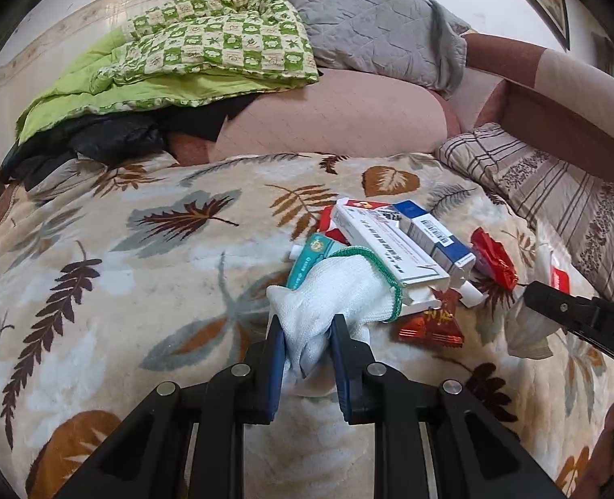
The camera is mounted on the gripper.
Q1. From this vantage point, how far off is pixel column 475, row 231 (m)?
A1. 0.240m

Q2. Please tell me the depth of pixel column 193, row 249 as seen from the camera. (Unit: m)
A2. 0.222m

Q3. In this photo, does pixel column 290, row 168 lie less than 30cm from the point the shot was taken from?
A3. No

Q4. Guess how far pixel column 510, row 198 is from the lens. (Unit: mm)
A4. 390mm

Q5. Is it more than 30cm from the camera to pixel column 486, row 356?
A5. No

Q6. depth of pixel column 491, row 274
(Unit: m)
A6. 0.226m

